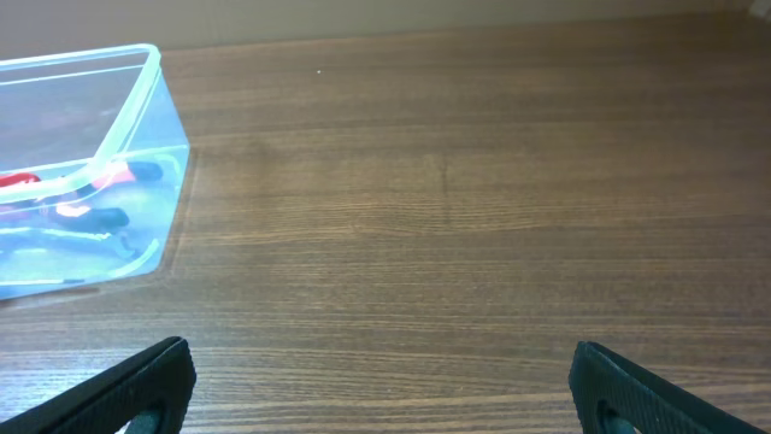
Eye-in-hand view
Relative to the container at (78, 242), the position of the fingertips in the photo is lower.
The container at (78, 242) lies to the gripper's left.
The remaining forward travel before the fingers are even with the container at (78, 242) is 19 cm.
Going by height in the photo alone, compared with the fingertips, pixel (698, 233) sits higher.
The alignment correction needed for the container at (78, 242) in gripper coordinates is 24 cm left and 7 cm down.
